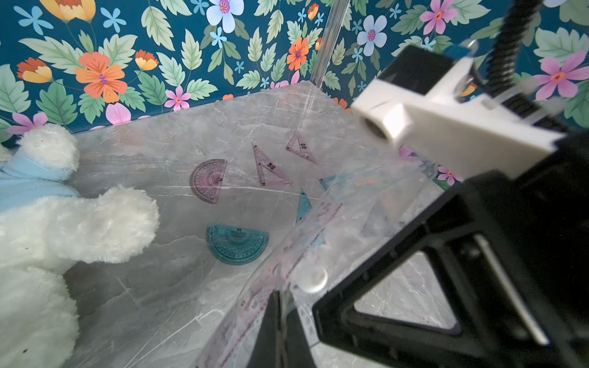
Of the surface at 107,297 and the surface at 232,114, the lower depth value goes to the surface at 107,297.
The z-distance from the camera to the surface at 344,93 is 70.9 cm.
Along the camera's viewing axis, the surface at 200,280 is 28.5 cm out.
A string stretched from the surface at 107,297 to the surface at 93,146 would measure 26.5 cm.
The surface at 116,220 lies at roughly 20.1 cm from the camera.
